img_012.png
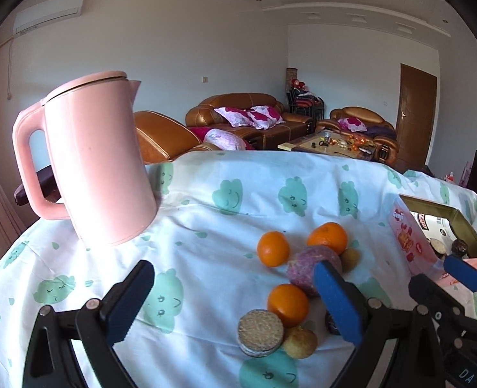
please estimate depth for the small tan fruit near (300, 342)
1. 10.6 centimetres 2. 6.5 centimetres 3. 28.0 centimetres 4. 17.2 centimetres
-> 1.
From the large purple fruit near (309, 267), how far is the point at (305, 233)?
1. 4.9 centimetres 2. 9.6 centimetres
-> 2.
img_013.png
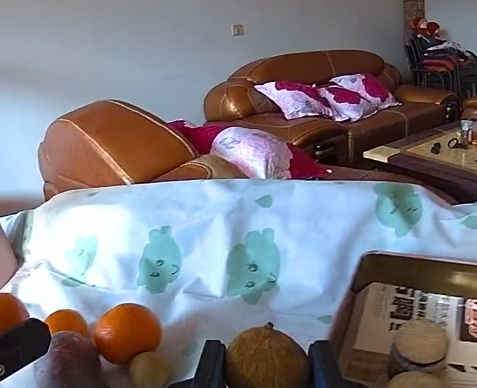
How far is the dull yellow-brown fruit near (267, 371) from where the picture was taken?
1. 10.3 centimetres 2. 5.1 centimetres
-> 1.
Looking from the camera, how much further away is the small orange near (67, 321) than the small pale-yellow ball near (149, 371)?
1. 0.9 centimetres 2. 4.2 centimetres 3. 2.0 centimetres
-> 2.
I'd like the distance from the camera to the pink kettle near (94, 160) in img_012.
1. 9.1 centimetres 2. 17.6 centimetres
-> 2.
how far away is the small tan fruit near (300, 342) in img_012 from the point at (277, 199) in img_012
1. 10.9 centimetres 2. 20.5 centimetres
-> 2.
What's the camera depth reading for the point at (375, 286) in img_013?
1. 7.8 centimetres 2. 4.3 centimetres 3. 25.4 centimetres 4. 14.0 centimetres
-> 3.
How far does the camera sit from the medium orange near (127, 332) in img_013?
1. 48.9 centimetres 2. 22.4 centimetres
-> 2.
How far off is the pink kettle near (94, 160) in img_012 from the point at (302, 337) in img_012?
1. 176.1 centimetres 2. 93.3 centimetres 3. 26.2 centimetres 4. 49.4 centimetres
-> 3.
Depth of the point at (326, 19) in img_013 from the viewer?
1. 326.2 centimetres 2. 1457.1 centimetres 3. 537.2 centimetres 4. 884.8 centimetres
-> 1.
